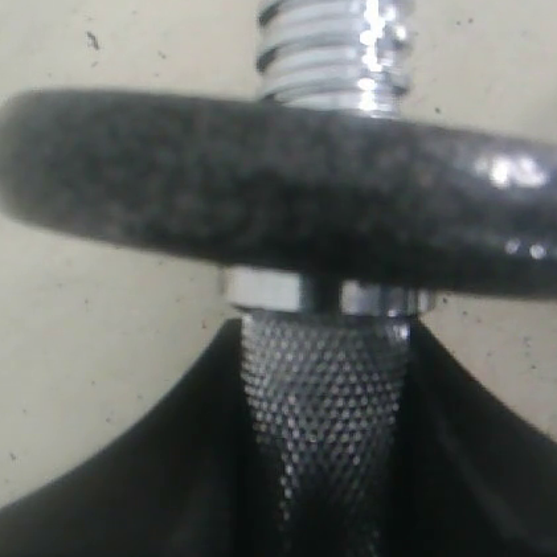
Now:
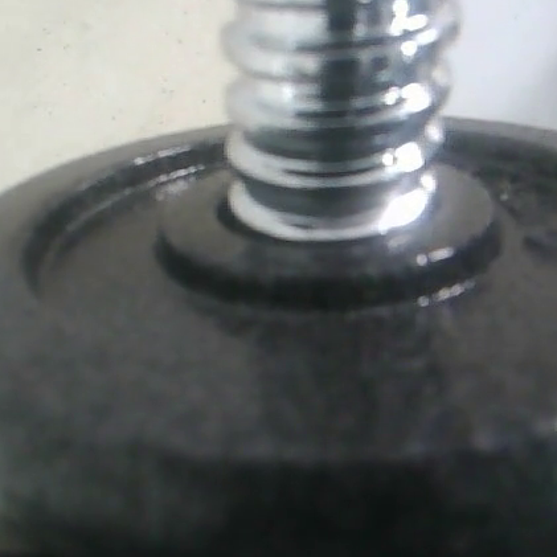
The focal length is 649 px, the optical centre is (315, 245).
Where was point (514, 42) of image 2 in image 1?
out of view
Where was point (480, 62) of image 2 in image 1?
out of view
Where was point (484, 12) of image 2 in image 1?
out of view
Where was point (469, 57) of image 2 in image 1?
out of view
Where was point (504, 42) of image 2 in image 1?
out of view
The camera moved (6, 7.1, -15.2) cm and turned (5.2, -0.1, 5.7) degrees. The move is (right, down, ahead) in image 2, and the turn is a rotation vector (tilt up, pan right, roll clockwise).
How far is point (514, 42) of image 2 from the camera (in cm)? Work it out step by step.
Same point in image 1: out of view, so can't triangulate
Estimated depth ≈ 27.4 cm
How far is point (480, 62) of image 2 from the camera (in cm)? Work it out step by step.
Same point in image 1: out of view, so can't triangulate
Estimated depth ≈ 27.5 cm
